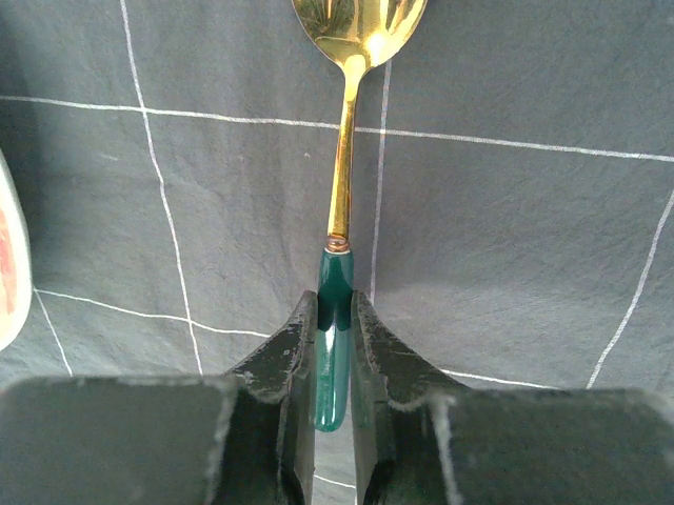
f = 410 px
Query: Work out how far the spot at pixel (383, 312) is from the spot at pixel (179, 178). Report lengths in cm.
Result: about 9.4 centimetres
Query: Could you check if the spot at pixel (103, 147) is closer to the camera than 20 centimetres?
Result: yes
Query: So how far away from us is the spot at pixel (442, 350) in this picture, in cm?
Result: about 16.5 centimetres
